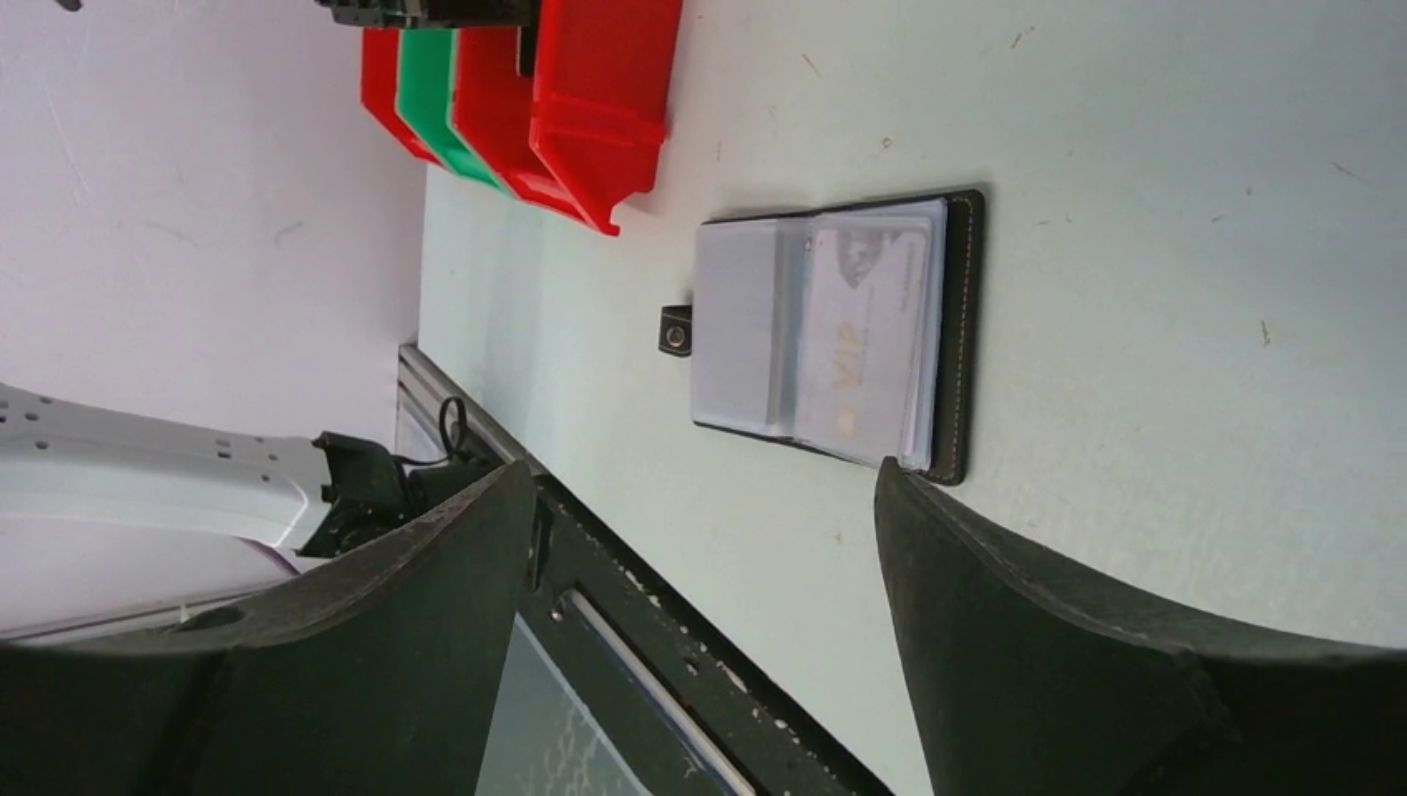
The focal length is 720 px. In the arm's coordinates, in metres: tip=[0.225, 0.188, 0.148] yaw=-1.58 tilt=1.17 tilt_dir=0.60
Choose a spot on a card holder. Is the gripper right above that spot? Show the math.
Card holder: pixel (964, 232)
Going straight down, the gripper lands at: (1040, 441)
Offset right in the image ~ -0.024 m
Offset up in the image ~ 0.071 m
Image right, in the arm's axes = (cos(yaw), sin(yaw)) = (cos(-1.58), sin(-1.58)) = (-0.009, -1.000)
Image up, in the arm's axes = (-sin(yaw), cos(yaw)) = (1.000, -0.009)
Move = offset right * image right + offset up * image up = -0.024 * (-0.009, -1.000) + 0.071 * (1.000, -0.009) = (0.071, 0.023) m
New position = tip + move = (0.225, 0.188) + (0.071, 0.023) = (0.296, 0.211) m
Length of the move = sqrt(0.071**2 + 0.023**2) = 0.075 m
Lined up (within 0.02 m)? 0.075 >= 0.02, so no
